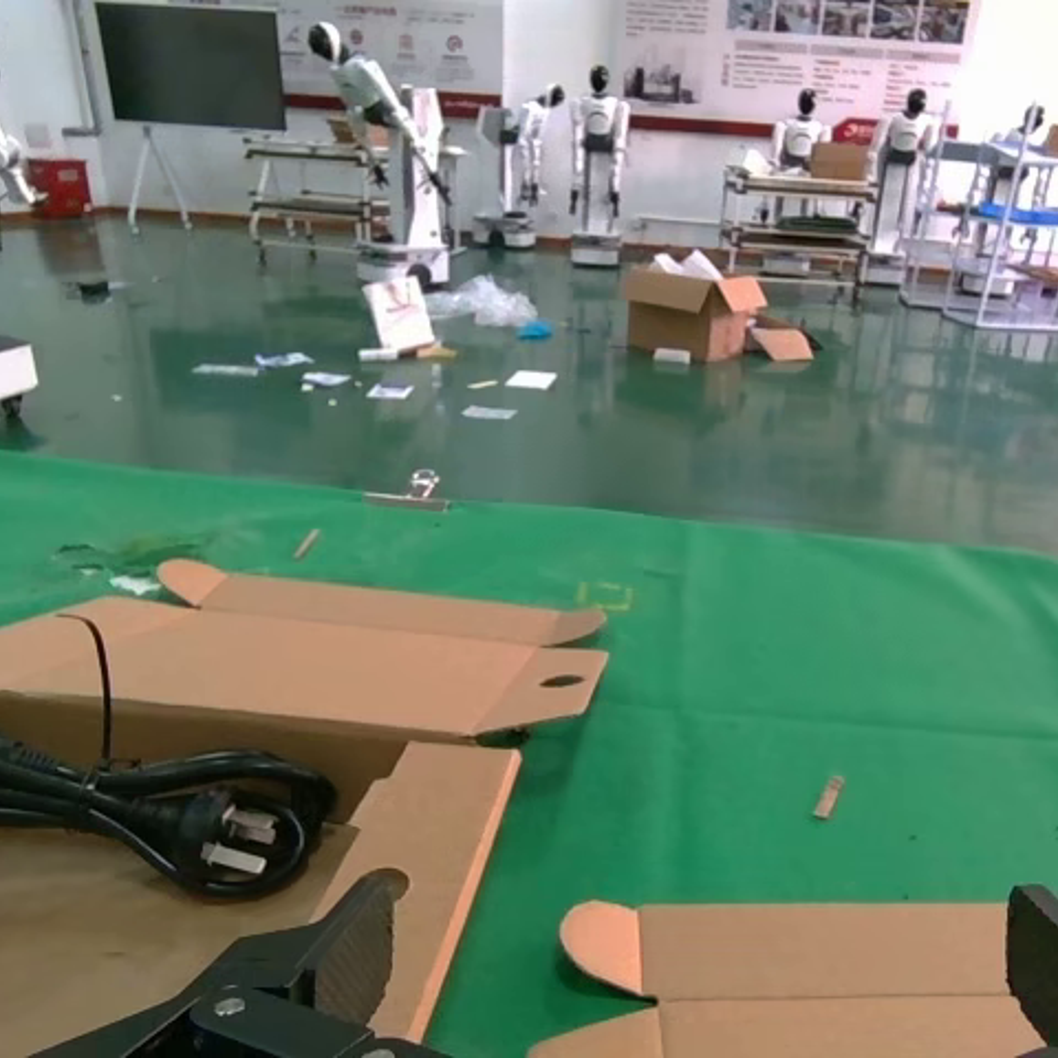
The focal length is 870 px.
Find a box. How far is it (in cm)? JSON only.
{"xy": [691, 314], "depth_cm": 400.8}
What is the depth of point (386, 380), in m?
3.593
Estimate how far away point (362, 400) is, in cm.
335.8
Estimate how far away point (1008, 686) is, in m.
0.550
